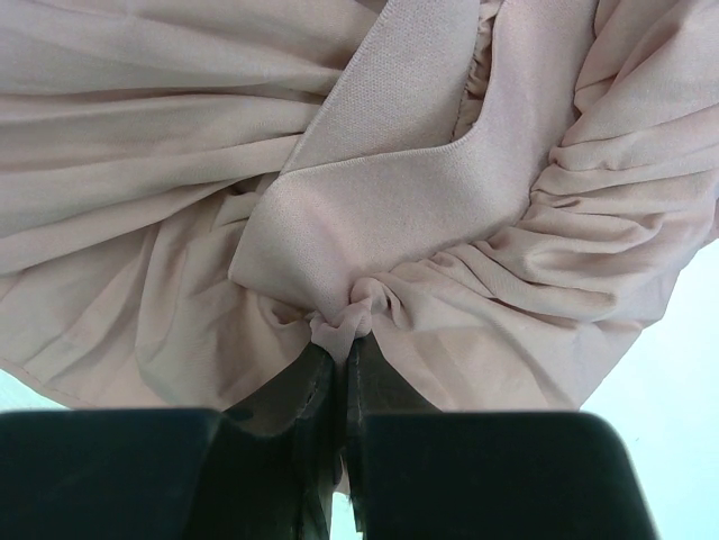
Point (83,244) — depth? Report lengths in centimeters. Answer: I'd say 13.2 centimeters.
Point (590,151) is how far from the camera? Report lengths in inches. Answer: It's roughly 4.8 inches from the lens.
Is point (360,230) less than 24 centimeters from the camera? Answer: Yes
